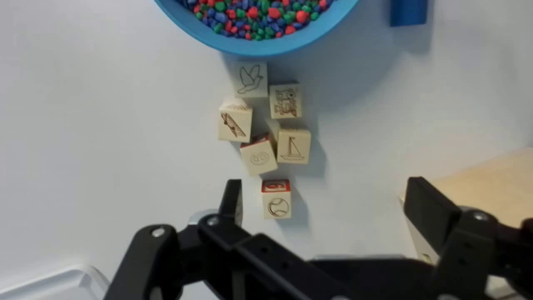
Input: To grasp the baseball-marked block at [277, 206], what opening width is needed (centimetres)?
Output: Best guess: 2.9 cm.
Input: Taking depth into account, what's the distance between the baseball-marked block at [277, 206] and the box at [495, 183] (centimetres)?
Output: The distance is about 23.0 cm.
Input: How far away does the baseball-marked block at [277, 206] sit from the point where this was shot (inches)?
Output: The depth is 12.2 in.
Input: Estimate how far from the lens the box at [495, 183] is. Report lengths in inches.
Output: Approximately 12.7 in.
